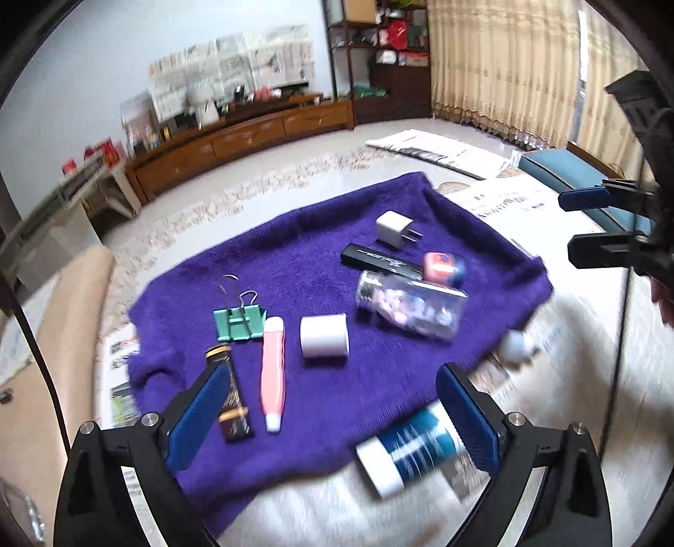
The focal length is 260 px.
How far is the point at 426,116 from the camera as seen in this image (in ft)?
7.100

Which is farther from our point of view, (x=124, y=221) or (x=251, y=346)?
(x=124, y=221)

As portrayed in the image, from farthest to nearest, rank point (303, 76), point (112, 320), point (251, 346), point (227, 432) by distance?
point (303, 76), point (112, 320), point (251, 346), point (227, 432)

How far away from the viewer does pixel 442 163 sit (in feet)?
1.279

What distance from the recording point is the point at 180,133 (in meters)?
1.359

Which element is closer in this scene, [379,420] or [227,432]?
[379,420]

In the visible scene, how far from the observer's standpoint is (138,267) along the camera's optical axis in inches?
12.05

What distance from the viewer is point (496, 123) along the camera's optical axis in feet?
5.431

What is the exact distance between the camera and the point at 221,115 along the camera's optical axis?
141.2cm

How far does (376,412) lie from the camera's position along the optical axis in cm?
12.8

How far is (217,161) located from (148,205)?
63.0 cm

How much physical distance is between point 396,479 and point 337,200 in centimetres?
25.8

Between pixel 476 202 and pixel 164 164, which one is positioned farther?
pixel 164 164

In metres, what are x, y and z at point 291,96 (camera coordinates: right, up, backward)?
(-0.318, 1.499, -1.547)

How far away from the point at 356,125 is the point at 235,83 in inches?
43.57

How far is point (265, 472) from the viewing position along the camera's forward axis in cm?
11.1

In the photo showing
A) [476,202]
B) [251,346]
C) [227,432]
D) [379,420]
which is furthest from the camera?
[476,202]

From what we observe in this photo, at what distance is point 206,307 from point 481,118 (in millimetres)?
2752

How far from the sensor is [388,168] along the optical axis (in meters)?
0.396

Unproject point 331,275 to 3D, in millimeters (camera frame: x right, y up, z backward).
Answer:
(-2, 16, -239)

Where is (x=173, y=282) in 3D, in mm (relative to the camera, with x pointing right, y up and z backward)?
(-160, 11, -224)

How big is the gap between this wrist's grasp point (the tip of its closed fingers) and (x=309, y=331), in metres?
0.045

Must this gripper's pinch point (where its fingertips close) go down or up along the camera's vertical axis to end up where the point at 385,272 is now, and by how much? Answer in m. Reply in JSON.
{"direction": "up", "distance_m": 0.053}

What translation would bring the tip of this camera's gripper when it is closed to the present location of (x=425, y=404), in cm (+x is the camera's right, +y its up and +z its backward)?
(5.3, -2.9, -0.3)

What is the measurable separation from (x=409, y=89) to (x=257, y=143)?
1596 millimetres

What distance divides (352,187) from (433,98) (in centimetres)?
273.5

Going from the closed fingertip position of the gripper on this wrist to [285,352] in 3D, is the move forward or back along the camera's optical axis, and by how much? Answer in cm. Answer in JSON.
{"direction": "forward", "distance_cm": 6.3}
